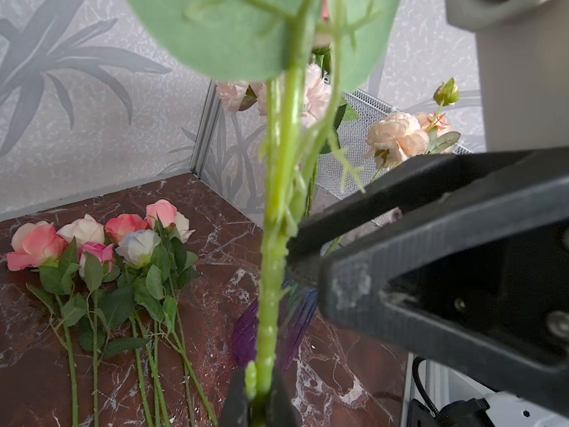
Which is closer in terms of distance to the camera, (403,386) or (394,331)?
(394,331)

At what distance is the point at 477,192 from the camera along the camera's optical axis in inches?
2.99

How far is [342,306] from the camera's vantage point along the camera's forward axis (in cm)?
6.9

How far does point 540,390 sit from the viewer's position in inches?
3.02

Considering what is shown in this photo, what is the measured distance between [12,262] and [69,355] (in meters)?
0.162

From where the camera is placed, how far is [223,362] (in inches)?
16.64

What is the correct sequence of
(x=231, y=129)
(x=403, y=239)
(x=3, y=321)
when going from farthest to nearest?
(x=231, y=129) → (x=3, y=321) → (x=403, y=239)

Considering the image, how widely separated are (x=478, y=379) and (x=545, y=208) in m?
0.043

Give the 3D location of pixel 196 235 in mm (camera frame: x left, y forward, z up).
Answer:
(202, 615, -47)

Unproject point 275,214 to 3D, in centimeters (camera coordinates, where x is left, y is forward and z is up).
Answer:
(0.2, 6.8, 0.0)

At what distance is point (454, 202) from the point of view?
0.074 meters

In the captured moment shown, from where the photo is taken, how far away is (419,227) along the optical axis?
0.070 m

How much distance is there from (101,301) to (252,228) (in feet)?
1.305

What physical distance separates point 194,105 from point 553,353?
2.649 ft

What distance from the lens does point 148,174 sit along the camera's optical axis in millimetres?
728

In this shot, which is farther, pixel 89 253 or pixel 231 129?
pixel 231 129

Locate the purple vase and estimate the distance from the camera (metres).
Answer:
[247,335], 0.421 metres

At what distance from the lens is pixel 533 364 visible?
7.6cm
